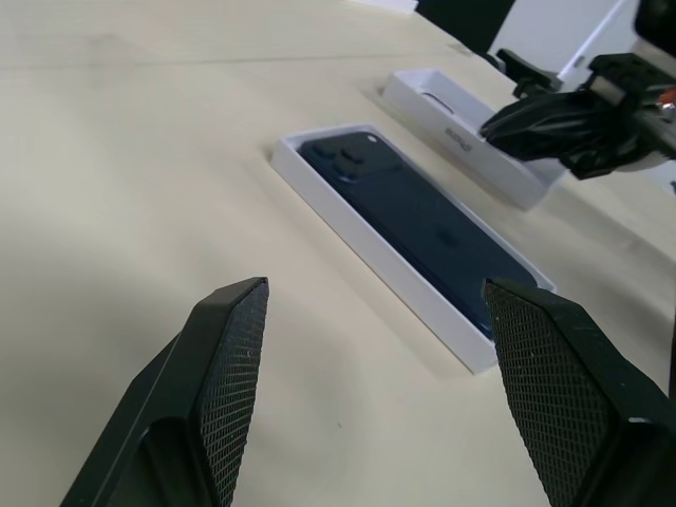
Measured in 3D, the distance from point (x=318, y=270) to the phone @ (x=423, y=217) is eight centimetres.
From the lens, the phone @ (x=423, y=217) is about twenty-five centimetres away.
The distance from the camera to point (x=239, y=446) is eight centimetres.
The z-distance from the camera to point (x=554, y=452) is seven centimetres.
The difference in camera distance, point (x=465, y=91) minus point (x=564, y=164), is nineteen centimetres.
